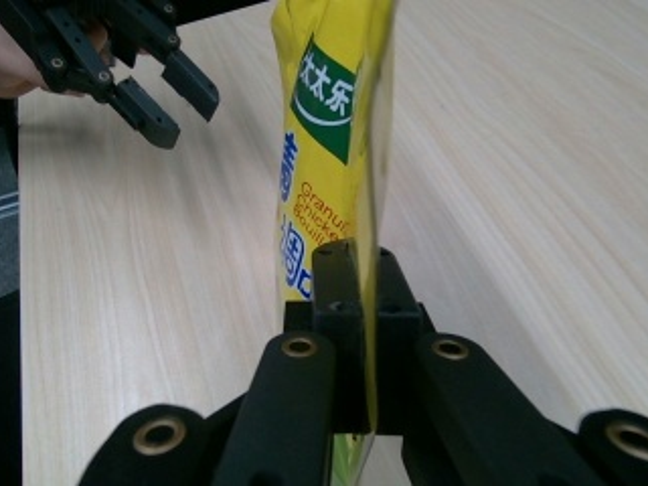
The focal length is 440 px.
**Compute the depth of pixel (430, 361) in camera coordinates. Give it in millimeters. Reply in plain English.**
I'd estimate 68 millimeters.

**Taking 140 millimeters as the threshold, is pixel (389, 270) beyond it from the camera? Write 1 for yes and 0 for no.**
0

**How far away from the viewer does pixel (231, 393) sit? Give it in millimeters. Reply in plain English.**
250 millimeters, roughly.

